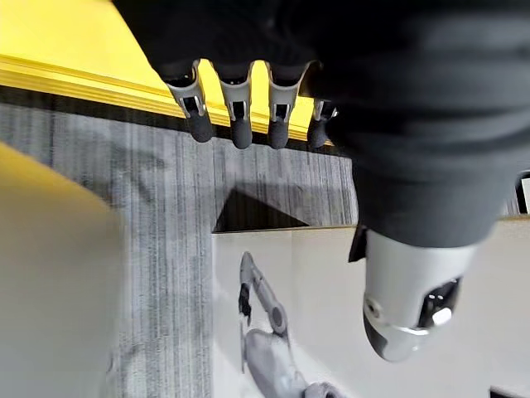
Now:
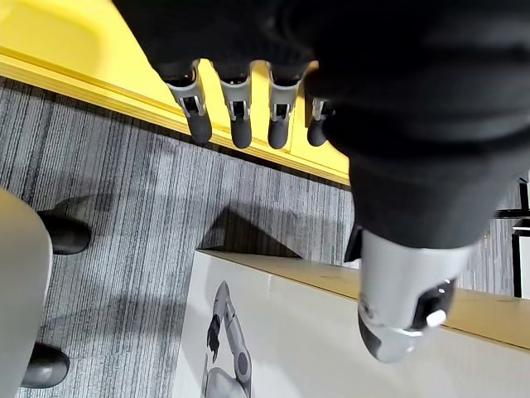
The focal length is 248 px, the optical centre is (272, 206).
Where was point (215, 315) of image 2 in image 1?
[243, 284]
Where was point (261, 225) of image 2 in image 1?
[269, 202]
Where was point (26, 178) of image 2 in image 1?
hidden
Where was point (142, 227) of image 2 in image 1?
[159, 218]
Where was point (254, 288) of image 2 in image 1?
[276, 248]
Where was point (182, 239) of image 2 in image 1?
[197, 224]
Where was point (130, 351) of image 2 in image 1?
[168, 336]
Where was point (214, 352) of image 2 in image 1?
[247, 317]
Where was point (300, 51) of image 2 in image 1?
on the gripper
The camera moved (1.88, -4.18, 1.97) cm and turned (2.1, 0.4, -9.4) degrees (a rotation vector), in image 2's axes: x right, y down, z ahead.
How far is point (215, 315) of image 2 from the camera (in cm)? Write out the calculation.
Match in image 1: (243, 284)
Lens distortion: small
Without the rotation = (243, 284) rotated by (-2.1, -0.4, 9.4) degrees = (228, 288)
Disparity in y = 288 − 315 = -27 px
Pixels from centre = 288 − 206 = 82 px
Depth = (focal length × move down − pixels from centre × move ahead) ÷ disparity = (248 × (-4.18) − 82 × 1.97) ÷ (-27) = (-1036.64 − 161.54) ÷ (-27) = -1198.18 ÷ (-27) = 44.4 cm
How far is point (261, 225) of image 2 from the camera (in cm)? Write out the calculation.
Match in image 1: (269, 202)
Lens distortion: small
Without the rotation = (269, 202) rotated by (-2.1, -0.4, 9.4) degrees = (267, 210)
Disparity in y = 210 − 225 = -15 px
Pixels from centre = 210 − 206 = 4 px
Depth = (focal length × move down − pixels from centre × move ahead) ÷ disparity = (248 × (-4.18) − 4 × 1.97) ÷ (-15) = (-1036.64 − 7.88) ÷ (-15) = -1044.52 ÷ (-15) = 69.6 cm
